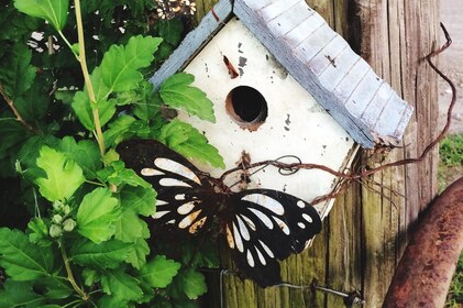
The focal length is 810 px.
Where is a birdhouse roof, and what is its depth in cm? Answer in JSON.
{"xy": [304, 58], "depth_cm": 62.1}
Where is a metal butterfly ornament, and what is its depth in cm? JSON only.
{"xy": [223, 210], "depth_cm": 65.3}
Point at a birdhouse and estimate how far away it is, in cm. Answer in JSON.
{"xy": [284, 89], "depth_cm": 64.0}
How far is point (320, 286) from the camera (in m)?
0.733
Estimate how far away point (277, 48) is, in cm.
62.3
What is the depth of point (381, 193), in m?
0.706
